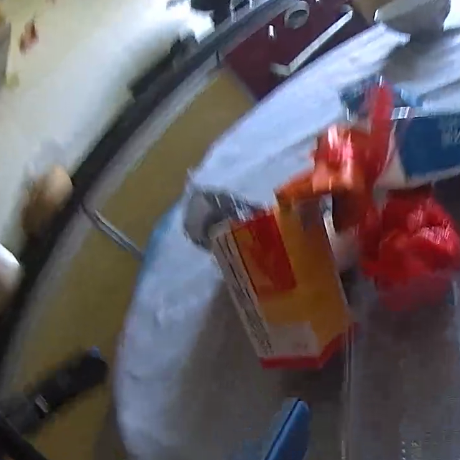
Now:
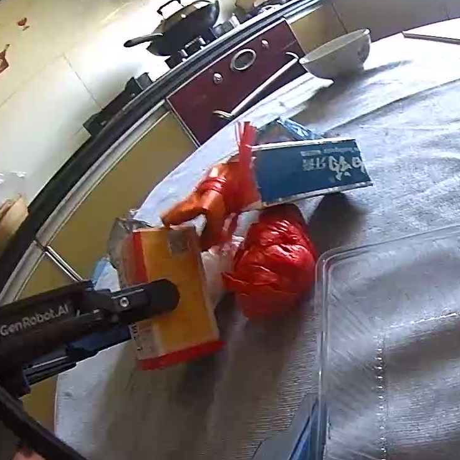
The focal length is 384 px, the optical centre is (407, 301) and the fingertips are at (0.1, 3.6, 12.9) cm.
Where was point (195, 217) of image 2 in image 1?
[324, 193]
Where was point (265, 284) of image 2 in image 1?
[415, 273]
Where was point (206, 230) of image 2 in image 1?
[337, 209]
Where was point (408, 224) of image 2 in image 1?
out of view
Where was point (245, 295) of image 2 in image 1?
[392, 289]
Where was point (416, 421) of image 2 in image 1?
out of view
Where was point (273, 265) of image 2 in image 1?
[422, 252]
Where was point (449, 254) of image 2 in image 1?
out of view
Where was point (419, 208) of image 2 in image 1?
out of view
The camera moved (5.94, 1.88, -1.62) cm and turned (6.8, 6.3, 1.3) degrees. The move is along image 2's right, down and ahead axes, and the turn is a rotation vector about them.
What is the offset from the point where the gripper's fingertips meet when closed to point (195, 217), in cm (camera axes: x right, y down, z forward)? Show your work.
Match in image 1: (324, 193)
Lens distortion: too large to triangulate
Depth ~ 19.0 cm
Right of the camera ~ -12.0 cm
Down from the camera ~ -4.8 cm
Offset = (right, down, depth) - fingertips = (-12.0, -4.8, 19.0) - (0.1, 3.6, 12.9) = (-12.1, -8.4, 6.1) cm
Is that point where the fingertips would close? no
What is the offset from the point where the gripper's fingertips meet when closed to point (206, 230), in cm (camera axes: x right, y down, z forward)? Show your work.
Match in image 1: (337, 209)
Lens distortion: too large to triangulate
Depth ~ 19.8 cm
Right of the camera ~ -11.7 cm
Down from the camera ~ -4.1 cm
Offset = (right, down, depth) - fingertips = (-11.7, -4.1, 19.8) - (0.1, 3.6, 12.9) = (-11.8, -7.7, 6.9) cm
Is that point where the fingertips would close? no
